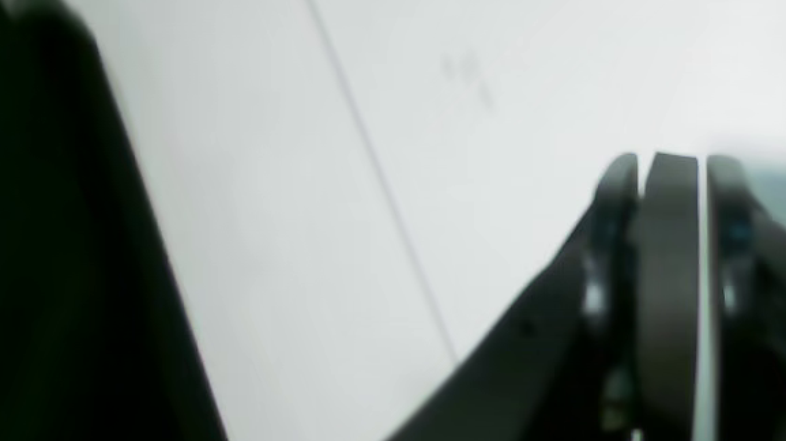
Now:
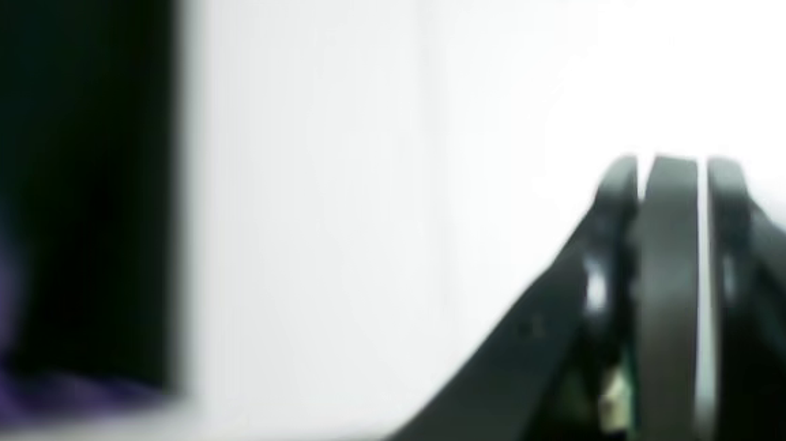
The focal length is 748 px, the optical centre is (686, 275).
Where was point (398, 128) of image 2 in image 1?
[400, 309]
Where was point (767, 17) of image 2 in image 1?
[726, 93]
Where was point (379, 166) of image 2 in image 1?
[394, 352]
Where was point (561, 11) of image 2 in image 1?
[518, 148]
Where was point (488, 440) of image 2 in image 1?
on the gripper
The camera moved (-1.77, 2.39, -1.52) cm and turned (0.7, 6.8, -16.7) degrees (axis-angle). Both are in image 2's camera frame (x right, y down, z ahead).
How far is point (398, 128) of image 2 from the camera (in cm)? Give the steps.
In image 1: (400, 309)
Lens distortion: small
Corrected for the turn = (400, 309) rotated by (-0.7, -6.8, 16.7) degrees = (295, 219)
Parallax in x = 295 - 398 = -103 px
Pixels from centre = 295 - 686 = -391 px
Depth = (focal length × move right - pixels from centre × move ahead) / parallax = (748 × (-1.77) - (-391) × (-1.52)) / (-103) = (-1323.96 - 594.32) / (-103) = -1918.28 / (-103) = 18.6 cm
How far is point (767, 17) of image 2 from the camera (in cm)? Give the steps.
In image 1: (726, 93)
Lens distortion: small
Corrected for the turn = (726, 93) rotated by (-0.7, -6.8, 16.7) degrees = (687, 109)
Parallax in y = 109 - 17 = 92 px
Pixels from centre = 109 - 275 = -166 px
Depth = (focal length × move down - pixels from centre × move ahead) / parallax = (748 × 2.39 - (-166) × (-1.52)) / 92 = (1787.72 - 252.32) / 92 = 1535.4 / 92 = 16.7 cm
